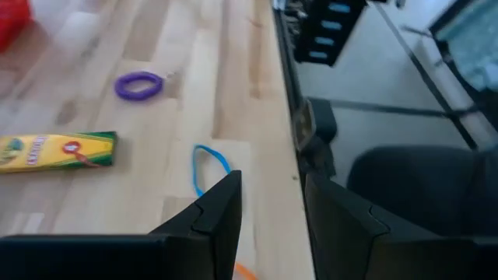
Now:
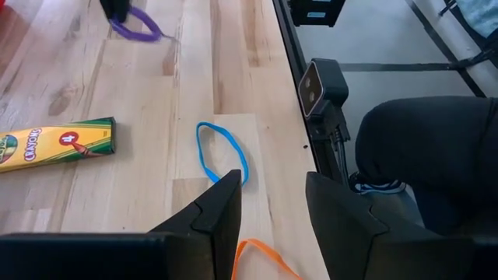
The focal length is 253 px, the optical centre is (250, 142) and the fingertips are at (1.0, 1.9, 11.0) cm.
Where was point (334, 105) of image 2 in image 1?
[323, 142]
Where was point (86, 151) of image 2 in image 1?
[86, 161]
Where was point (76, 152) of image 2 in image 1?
[77, 161]
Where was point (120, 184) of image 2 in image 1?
[114, 195]
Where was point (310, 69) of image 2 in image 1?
[305, 107]
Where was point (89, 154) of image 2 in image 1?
[89, 164]
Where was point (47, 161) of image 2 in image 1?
[48, 167]
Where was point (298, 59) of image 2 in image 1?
[295, 95]
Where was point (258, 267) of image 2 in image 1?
out of view
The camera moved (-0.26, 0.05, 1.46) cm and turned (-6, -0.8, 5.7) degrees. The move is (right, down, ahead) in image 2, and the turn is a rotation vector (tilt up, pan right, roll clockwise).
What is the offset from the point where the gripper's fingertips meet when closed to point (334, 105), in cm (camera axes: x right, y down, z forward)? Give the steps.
Match in image 1: (323, 142)
Lens distortion: small
Corrected for the turn = (323, 142) rotated by (6, 0.8, -5.7) degrees = (326, 108)
Disparity in x = 326 - 334 = -8 px, too small to triangulate
Depth ≈ 22.9 cm
Right of the camera = (x - centre x) · depth / focal length = (334 - 250) · 22.9 / 253 = 7.6 cm
Down from the camera = (y - centre y) · depth / focal length = (105 - 142) · 22.9 / 253 = -3.3 cm
From the fingertips = (right, down, depth) - fingertips = (7.6, -3.3, 22.9) - (1.0, 1.9, 11.0) = (6.6, -5.2, 11.9) cm
Would closing now pinch that exact spot? no
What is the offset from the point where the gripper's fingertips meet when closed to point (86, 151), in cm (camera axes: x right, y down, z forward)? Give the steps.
Match in image 1: (86, 161)
Lens distortion: small
Corrected for the turn = (86, 161) rotated by (6, 0.8, -5.7) degrees = (93, 150)
Disparity in x = 93 - 86 = 7 px, too small to triangulate
Depth ≈ 21.7 cm
Right of the camera = (x - centre x) · depth / focal length = (86 - 250) · 21.7 / 253 = -14.1 cm
Down from the camera = (y - centre y) · depth / focal length = (151 - 142) · 21.7 / 253 = 0.8 cm
From the fingertips = (right, down, depth) - fingertips = (-14.1, 0.8, 21.7) - (1.0, 1.9, 11.0) = (-15.1, -1.1, 10.7) cm
Would closing now pinch that exact spot? no
